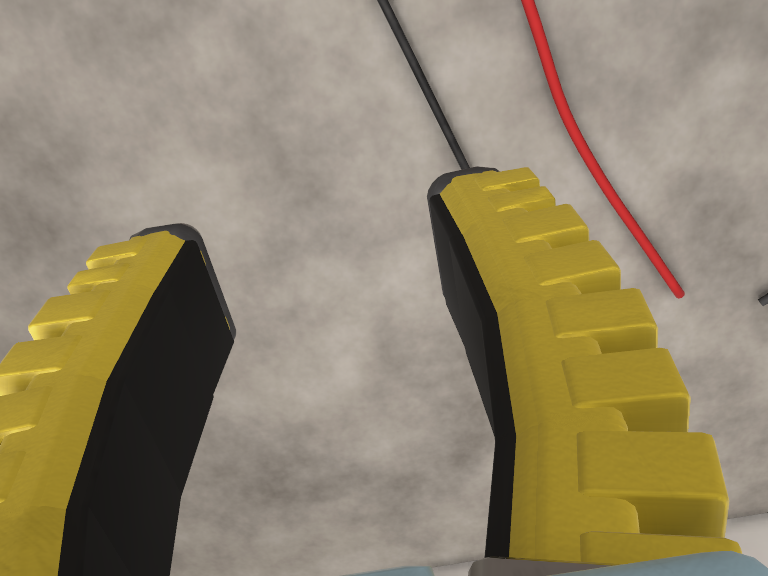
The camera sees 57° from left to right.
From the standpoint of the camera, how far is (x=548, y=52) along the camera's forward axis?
3.507 feet

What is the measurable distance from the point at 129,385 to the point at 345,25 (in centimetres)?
103.3

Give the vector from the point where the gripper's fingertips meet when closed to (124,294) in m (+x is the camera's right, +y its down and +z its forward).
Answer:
(-0.032, 0.004, -0.023)

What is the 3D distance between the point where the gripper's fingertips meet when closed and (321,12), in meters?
0.99

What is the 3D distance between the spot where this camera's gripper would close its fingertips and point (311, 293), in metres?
1.17

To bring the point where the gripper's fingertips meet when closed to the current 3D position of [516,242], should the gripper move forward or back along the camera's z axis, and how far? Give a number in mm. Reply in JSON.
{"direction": "back", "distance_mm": 32}

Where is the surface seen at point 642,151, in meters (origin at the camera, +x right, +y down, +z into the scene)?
(0.434, -0.229, 1.179)

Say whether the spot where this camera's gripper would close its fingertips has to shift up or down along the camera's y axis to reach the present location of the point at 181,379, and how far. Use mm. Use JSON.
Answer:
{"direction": "down", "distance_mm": 19}

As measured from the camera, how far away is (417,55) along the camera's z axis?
107.9cm

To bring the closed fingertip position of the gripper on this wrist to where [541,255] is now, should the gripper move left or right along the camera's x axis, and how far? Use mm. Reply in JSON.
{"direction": "right", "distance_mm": 34}

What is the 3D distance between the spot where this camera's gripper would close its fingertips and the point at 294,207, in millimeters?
1085

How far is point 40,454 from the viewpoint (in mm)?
86

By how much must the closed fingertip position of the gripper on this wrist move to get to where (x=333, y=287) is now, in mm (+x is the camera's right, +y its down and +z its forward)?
(-82, 2, 1157)

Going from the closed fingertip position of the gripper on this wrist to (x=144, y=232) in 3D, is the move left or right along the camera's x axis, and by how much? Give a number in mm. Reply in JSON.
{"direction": "left", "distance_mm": 35}

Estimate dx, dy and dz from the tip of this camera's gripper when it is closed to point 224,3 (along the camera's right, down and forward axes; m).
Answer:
(-0.222, -0.413, 0.888)

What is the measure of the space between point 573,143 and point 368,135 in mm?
340

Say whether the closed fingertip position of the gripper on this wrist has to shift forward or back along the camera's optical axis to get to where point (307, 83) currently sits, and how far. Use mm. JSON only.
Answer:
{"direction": "forward", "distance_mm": 955}

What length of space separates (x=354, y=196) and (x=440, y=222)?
108.9cm

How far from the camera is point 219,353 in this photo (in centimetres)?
13.9

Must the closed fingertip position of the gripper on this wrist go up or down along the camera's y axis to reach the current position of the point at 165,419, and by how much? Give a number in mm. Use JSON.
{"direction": "down", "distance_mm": 24}
